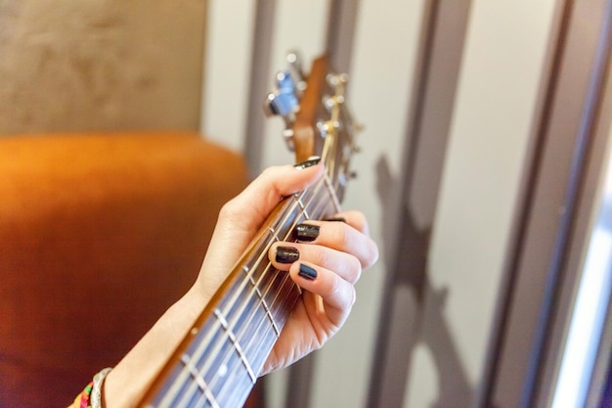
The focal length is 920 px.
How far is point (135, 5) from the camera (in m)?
0.801
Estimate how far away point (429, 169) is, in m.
0.754
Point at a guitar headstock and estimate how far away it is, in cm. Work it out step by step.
Pixel: (316, 116)
Edge pixels: (290, 54), (341, 197)
Span in pixels = √((341 - 290)² + (197 - 54)²) = 152 px
Actual span ≈ 11.5 cm
Distance = focal length × actual span / span in pixels = 920 × 11.5 / 152 = 69.6 cm
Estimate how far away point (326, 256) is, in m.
0.570
